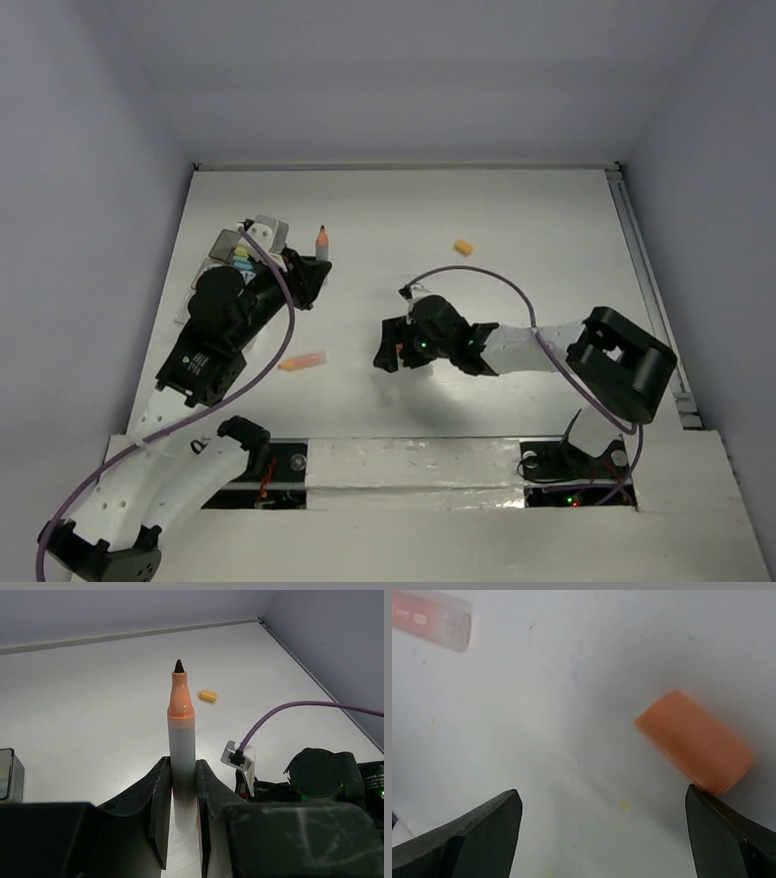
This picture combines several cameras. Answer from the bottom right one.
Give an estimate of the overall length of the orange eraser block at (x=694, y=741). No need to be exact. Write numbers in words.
forty-four millimetres
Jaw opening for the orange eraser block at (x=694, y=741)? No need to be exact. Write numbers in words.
twenty-five millimetres
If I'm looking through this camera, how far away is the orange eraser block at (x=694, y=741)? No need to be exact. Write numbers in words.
one hundred thirty-eight millimetres
